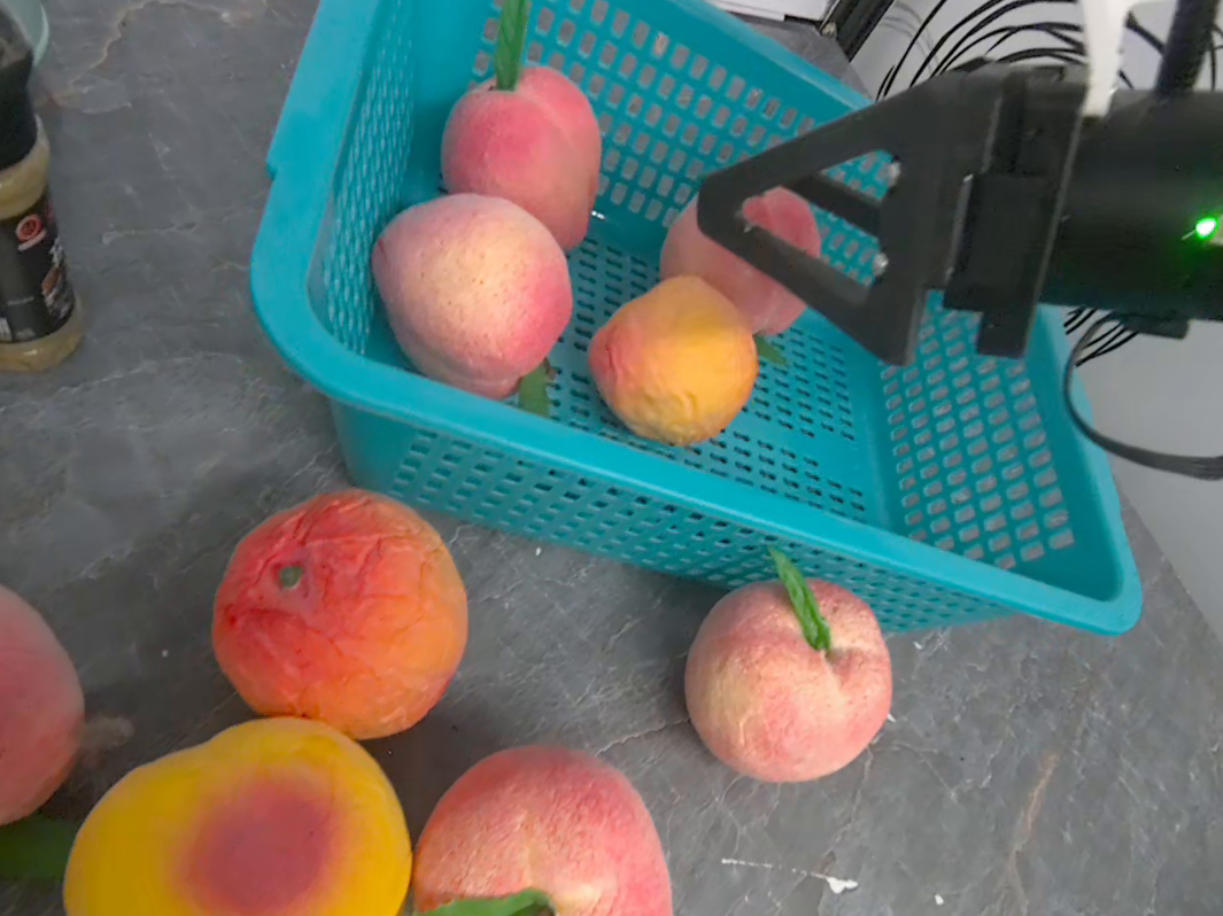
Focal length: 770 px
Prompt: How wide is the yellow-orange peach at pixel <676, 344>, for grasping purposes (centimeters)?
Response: About 6.6 centimeters, judging by the image.

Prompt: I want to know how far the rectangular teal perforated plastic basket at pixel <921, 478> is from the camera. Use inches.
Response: Approximately 16.6 inches.

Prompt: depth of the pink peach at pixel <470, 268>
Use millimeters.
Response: Estimated at 275 millimeters.

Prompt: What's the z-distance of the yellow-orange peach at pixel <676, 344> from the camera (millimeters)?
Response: About 315 millimeters.

